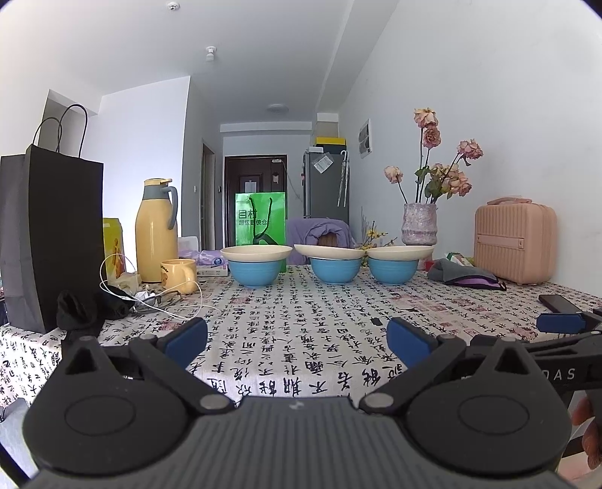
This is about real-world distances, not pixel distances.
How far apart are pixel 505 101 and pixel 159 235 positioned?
1.304 meters

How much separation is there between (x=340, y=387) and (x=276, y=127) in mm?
5052

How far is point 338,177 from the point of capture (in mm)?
3472

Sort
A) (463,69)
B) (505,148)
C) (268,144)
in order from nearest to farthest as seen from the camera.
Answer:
(505,148) < (463,69) < (268,144)

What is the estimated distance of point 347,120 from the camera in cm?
340.6

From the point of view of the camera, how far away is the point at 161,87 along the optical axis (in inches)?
107.95

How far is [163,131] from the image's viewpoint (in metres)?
2.805

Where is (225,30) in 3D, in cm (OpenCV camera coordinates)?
(-67.0, -204.3, 195.0)

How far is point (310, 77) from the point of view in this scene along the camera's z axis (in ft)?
9.864

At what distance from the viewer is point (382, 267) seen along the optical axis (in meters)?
0.710

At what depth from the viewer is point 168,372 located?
0.068 metres

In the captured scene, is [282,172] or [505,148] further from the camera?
[282,172]

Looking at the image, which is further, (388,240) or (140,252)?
(388,240)

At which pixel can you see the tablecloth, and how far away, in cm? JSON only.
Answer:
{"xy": [301, 339], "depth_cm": 40.5}

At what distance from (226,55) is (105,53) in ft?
4.449

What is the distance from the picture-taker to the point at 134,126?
2768 millimetres

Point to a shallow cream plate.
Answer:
[256, 253]

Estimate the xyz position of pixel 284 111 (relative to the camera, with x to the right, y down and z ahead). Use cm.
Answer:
(-22.2, -226.8, 419.6)

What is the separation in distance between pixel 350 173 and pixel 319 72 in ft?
4.334
